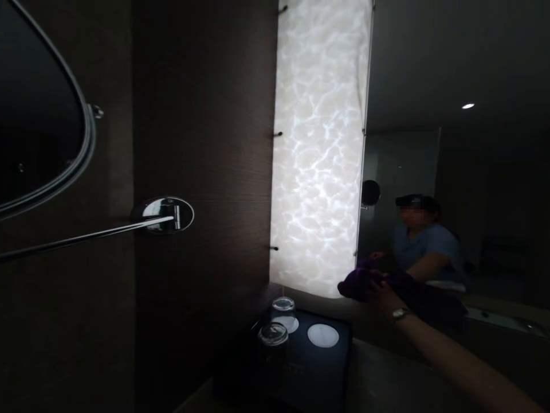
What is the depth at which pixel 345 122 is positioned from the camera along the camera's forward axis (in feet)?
1.50

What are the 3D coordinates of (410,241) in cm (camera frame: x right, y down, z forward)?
(75.7, 25.8, 92.8)

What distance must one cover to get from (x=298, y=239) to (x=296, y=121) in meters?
0.47

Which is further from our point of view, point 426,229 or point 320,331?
point 426,229

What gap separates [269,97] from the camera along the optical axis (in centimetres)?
55.7

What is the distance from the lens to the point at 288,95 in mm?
542

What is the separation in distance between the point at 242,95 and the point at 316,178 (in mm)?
326

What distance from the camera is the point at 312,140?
50.4 centimetres

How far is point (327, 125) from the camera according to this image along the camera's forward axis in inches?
18.79

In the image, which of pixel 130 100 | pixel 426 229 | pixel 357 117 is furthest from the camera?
pixel 426 229

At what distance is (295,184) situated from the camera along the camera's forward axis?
54.2cm

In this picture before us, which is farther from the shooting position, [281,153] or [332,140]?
[281,153]

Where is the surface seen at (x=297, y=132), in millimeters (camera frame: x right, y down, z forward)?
(67, -290, 530)

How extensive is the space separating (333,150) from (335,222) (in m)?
0.26

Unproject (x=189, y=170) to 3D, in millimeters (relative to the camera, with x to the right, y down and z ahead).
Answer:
(-171, -96, 392)

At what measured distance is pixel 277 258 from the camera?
0.59m

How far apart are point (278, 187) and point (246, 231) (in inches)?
8.18

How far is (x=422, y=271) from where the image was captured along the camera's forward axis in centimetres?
59.6

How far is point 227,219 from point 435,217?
1.02 metres

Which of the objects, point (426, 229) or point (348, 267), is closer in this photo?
point (348, 267)

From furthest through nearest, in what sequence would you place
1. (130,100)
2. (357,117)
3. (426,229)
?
(426,229) > (357,117) > (130,100)

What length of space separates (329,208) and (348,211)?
0.05 m

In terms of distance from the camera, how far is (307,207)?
0.52 metres
